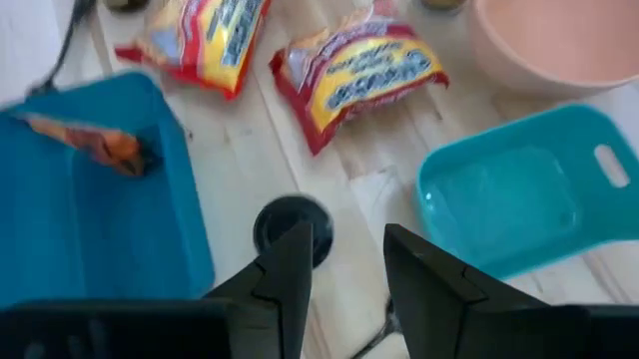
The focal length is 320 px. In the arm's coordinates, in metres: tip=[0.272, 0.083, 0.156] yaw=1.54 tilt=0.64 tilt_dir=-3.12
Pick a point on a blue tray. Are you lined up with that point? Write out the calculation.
Blue tray: pixel (522, 203)
Spot straight below the gripper: (341, 259)
Gap right in the picture ≈ 0.156 m
Gap up in the picture ≈ 0.045 m
Picture right, in the arm's axes = (cos(yaw), sin(yaw)) = (cos(1.54), sin(1.54)) = (0.031, 1.000)
Picture up, in the arm's axes = (-sin(yaw), cos(yaw)) = (-1.000, 0.031)
Move = gap right × picture right + gap up × picture up = 0.156 × (0.031, 1.000) + 0.045 × (-1.000, 0.031) = (-0.040, 0.157) m
New position = tip + move = (0.272, 0.083) + (-0.040, 0.157) = (0.232, 0.240) m
Length of the move = √((-0.040)² + 0.157²) = 0.162 m
Lined up (within 0.02 m)? 0.162 ≥ 0.02, so no
